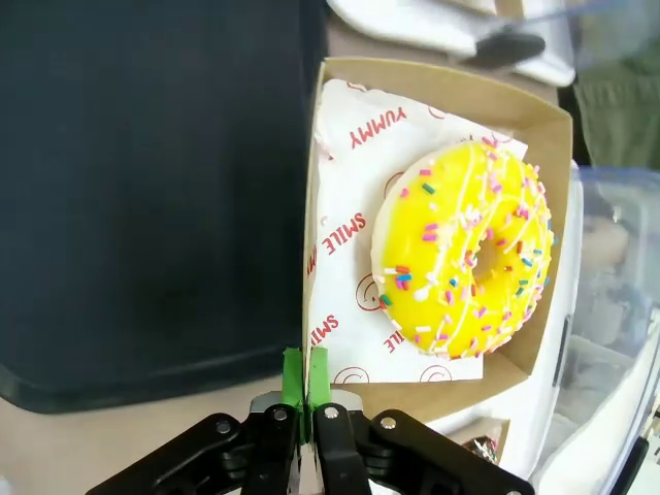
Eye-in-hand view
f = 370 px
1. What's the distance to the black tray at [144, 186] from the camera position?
approximately 7.8 inches
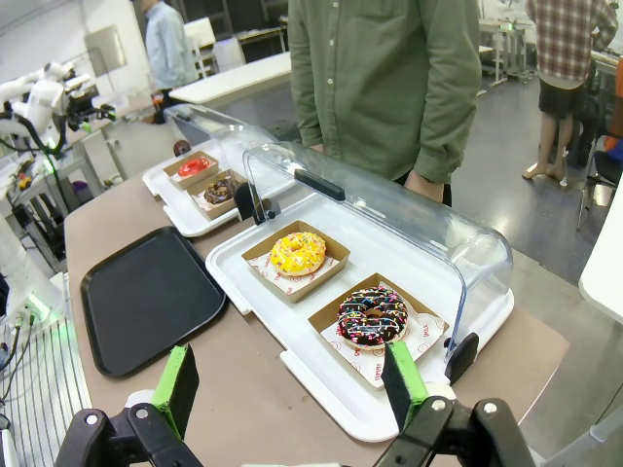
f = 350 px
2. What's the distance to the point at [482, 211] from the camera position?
approximately 72.5 inches
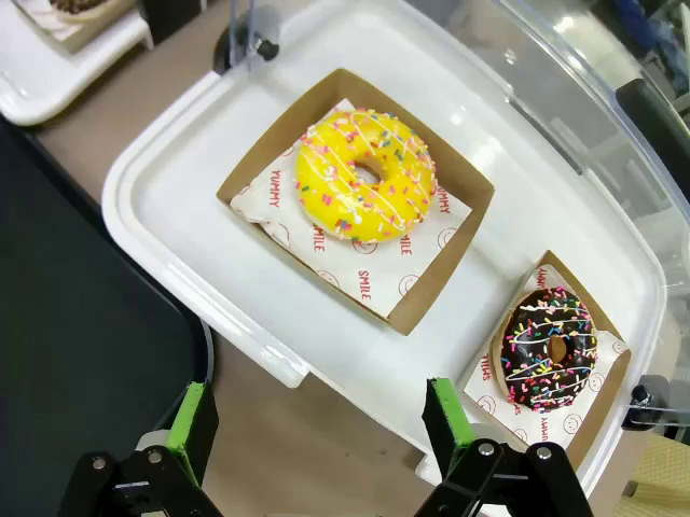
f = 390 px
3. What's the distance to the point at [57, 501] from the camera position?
approximately 7.3 inches
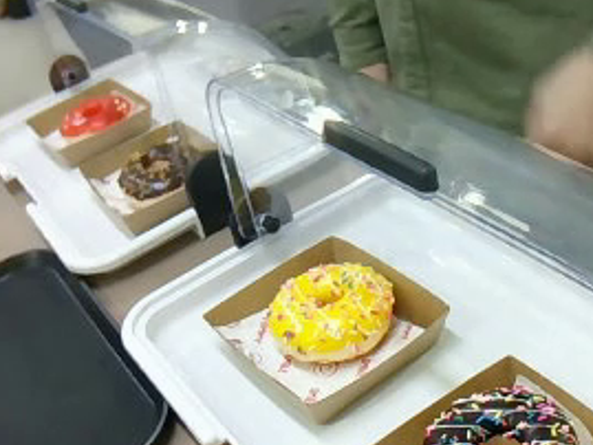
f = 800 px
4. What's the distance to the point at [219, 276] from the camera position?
approximately 25.8 inches
